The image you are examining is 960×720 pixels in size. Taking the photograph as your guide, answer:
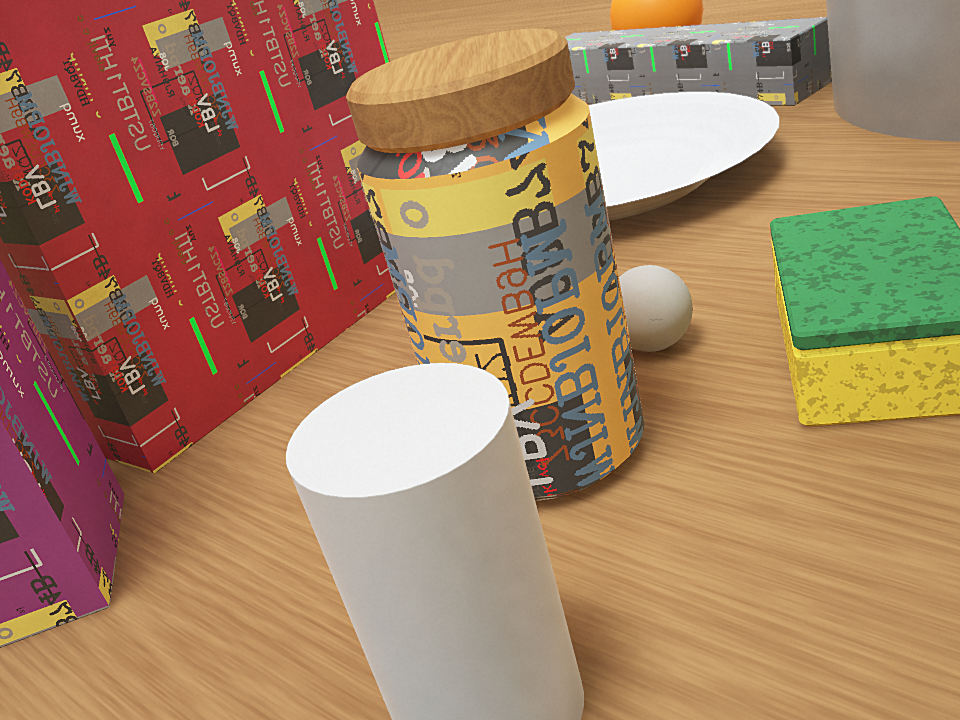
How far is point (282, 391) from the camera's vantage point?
37.1cm

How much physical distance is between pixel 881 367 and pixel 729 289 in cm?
10.9

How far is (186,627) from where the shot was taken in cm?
25.8

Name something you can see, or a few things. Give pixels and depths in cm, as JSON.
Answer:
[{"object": "ball", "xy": [655, 307], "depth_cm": 31.0}, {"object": "sponge", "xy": [870, 311], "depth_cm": 25.5}]

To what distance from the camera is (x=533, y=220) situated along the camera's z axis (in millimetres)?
223

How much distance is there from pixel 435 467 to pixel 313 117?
26.2 cm

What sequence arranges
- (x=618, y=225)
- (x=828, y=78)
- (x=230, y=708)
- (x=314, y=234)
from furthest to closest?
(x=828, y=78)
(x=618, y=225)
(x=314, y=234)
(x=230, y=708)

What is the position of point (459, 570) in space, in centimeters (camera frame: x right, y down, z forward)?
(-0.4, 3.8, 16.2)

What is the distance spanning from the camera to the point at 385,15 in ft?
4.54

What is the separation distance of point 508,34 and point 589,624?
15.7 cm

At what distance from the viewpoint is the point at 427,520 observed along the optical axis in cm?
15.6

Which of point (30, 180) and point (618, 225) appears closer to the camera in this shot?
point (30, 180)

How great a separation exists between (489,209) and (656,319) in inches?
4.37

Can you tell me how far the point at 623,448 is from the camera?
0.27 m

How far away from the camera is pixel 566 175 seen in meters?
0.23

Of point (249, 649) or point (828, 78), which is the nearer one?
point (249, 649)

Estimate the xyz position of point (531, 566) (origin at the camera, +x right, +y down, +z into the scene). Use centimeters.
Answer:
(1.0, 4.0, 17.5)

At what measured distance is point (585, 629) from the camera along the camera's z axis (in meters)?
0.22
